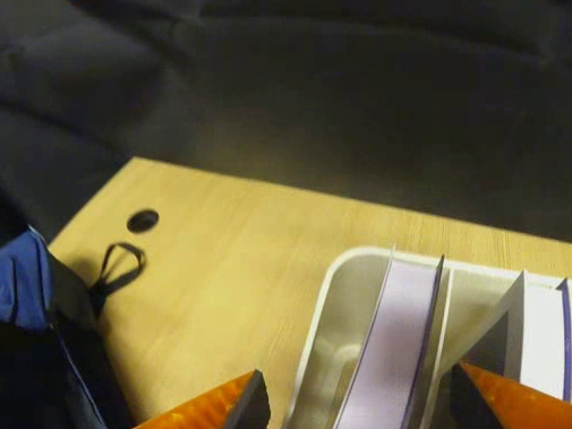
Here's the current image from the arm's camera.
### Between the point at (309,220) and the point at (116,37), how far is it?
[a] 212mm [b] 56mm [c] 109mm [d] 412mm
[d]

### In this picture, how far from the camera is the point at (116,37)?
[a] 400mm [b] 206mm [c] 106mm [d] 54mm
[a]

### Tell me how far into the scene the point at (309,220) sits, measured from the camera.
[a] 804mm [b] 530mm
[b]

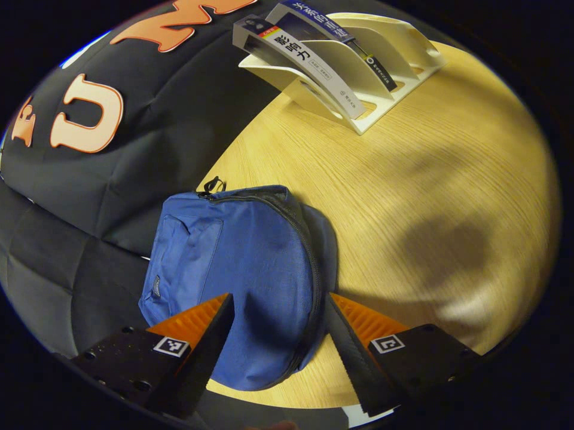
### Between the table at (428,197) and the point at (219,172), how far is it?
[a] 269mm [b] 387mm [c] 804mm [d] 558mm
[d]

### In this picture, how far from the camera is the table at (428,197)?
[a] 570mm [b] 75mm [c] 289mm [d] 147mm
[d]

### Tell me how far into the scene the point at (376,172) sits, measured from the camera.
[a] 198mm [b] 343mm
[a]

